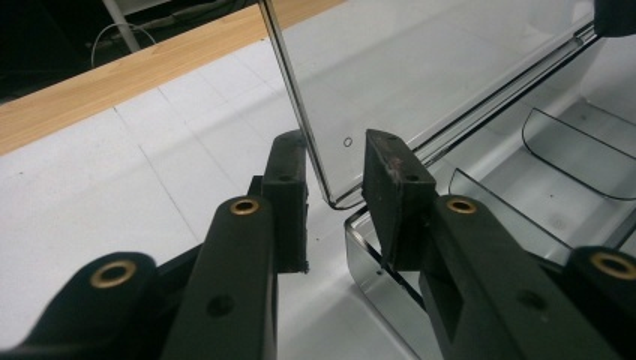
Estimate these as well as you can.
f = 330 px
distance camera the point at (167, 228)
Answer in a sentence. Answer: The estimated depth of the point at (167, 228) from the camera is 6.3 in.
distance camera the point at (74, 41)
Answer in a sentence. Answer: The estimated depth of the point at (74, 41) from the camera is 48.5 in.
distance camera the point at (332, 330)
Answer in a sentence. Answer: The estimated depth of the point at (332, 330) from the camera is 5.0 in.
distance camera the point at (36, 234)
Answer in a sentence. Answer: The estimated depth of the point at (36, 234) from the camera is 6.4 in.
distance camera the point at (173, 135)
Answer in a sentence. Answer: The estimated depth of the point at (173, 135) from the camera is 7.9 in.
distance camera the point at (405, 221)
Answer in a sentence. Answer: The estimated depth of the point at (405, 221) from the camera is 3.2 in.
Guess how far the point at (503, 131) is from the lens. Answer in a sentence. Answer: The point at (503, 131) sits 6.3 in from the camera.
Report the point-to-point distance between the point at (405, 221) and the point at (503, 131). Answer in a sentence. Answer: Going straight from the point at (405, 221) to the point at (503, 131) covers 4.4 in.
